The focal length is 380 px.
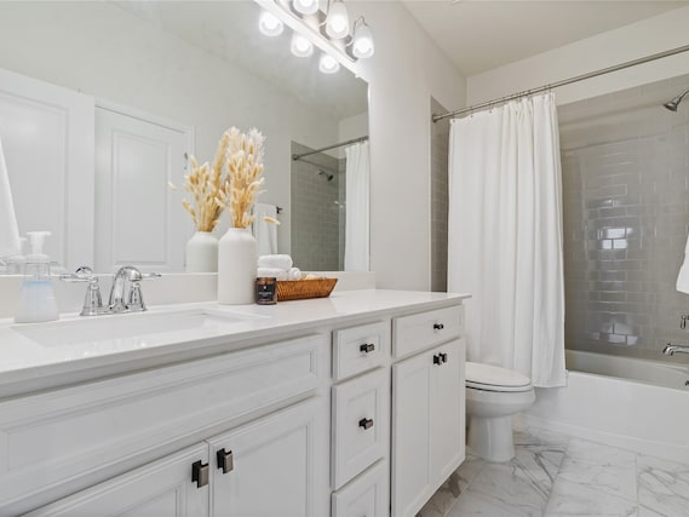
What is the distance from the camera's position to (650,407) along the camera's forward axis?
200 cm

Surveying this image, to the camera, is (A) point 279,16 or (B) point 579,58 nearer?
(A) point 279,16

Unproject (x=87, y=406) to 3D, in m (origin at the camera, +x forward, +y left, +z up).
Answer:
(0.53, 0.37, -0.21)

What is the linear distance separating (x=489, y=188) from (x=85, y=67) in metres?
2.21

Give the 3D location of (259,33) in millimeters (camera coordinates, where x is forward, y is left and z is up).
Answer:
(1532, 347, 919)

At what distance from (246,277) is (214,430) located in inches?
23.5

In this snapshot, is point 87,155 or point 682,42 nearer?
point 87,155

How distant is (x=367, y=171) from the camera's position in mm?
2017

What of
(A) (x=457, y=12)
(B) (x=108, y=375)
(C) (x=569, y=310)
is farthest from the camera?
(C) (x=569, y=310)

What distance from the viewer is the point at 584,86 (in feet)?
9.20

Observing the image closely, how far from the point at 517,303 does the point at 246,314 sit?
1.86 m

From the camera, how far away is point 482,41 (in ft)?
8.88

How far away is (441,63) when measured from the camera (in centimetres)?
280

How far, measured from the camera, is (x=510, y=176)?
2.38 m

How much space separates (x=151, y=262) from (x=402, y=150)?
64.8 inches

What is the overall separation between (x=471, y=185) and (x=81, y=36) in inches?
87.0

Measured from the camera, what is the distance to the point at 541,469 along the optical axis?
73.1 inches

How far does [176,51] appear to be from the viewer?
125 cm

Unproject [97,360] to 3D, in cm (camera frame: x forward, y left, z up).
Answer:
(53, 36, -15)

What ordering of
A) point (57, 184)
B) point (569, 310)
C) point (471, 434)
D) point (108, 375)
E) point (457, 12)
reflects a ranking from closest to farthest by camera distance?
point (108, 375)
point (57, 184)
point (471, 434)
point (457, 12)
point (569, 310)

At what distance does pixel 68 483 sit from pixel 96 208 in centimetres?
77

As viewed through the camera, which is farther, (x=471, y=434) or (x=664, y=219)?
(x=664, y=219)

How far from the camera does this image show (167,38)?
123 centimetres
